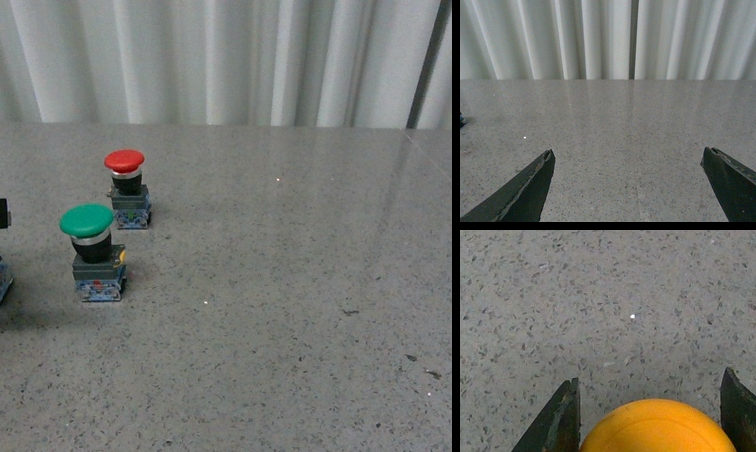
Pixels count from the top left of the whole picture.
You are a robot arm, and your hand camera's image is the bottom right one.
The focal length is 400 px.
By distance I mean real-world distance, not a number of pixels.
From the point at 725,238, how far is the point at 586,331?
91 millimetres

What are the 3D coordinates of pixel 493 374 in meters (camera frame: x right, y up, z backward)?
(-0.050, -0.014, -0.172)

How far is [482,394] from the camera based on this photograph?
0.552ft

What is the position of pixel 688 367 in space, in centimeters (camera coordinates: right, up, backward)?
(3.5, -1.1, -17.4)

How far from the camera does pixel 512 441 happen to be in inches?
6.30

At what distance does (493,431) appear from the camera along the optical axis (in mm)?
162

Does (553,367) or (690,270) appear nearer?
(553,367)

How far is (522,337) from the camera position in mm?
180

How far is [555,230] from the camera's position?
20.7cm

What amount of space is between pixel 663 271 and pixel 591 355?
5.7cm

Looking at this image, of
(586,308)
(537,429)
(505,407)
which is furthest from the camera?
(586,308)

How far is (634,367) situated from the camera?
0.570ft

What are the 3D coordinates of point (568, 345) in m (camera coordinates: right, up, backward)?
(-0.018, -0.002, -0.178)

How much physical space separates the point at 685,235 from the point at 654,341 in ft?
0.214

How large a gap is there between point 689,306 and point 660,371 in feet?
0.119

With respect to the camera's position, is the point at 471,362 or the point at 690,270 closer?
the point at 471,362

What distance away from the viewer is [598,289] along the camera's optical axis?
191 millimetres

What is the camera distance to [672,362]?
0.573 ft

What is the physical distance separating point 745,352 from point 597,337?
0.067 meters

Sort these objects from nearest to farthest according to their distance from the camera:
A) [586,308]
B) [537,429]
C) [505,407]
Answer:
[537,429]
[505,407]
[586,308]

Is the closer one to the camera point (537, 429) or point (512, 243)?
point (537, 429)

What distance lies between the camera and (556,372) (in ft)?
0.566

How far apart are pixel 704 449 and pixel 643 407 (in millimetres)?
15
